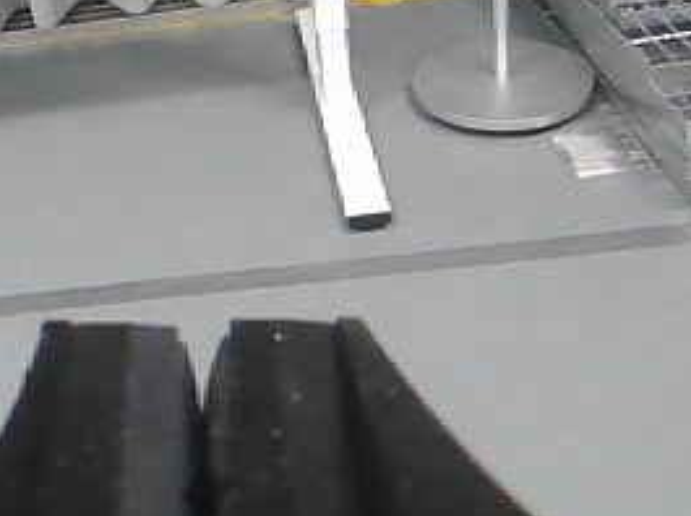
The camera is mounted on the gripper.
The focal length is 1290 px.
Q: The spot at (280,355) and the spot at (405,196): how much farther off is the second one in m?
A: 1.70 m
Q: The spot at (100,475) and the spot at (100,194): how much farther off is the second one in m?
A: 1.77 m
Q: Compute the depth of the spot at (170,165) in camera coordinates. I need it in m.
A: 1.93 m
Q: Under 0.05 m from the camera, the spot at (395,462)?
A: no
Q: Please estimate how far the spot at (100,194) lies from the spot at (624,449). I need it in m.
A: 0.83 m
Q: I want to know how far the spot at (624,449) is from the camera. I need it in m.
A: 1.43 m
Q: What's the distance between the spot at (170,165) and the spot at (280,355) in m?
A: 1.83 m
